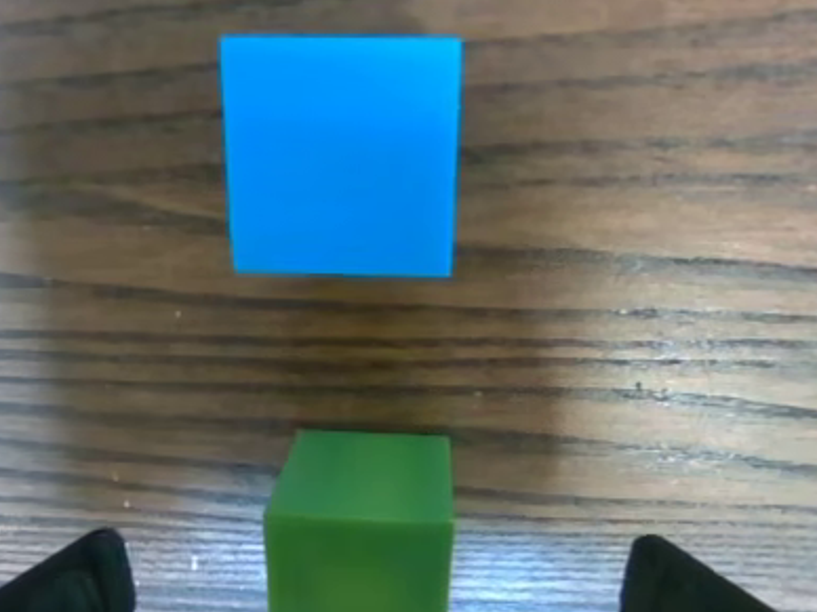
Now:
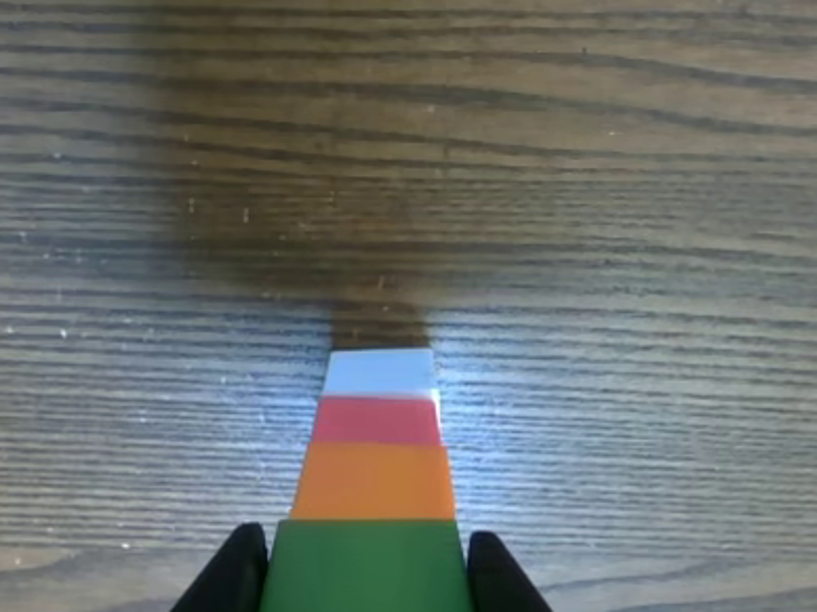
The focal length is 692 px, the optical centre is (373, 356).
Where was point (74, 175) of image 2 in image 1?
out of view
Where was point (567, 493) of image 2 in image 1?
out of view
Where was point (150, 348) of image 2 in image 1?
out of view
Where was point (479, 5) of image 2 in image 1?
[493, 328]
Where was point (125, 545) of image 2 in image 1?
out of view
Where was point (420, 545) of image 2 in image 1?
on the gripper
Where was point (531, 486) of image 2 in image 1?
out of view
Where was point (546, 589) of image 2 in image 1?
out of view
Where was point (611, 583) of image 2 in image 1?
out of view
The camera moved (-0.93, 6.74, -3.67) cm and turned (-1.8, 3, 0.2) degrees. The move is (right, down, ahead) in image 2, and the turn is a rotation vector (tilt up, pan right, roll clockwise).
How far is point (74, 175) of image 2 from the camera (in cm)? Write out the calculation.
Match in image 1: out of view, so can't triangulate
Estimated depth ≈ 16.0 cm
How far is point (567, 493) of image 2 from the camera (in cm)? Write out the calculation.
Match in image 1: out of view, so can't triangulate
Estimated depth ≈ 18.8 cm
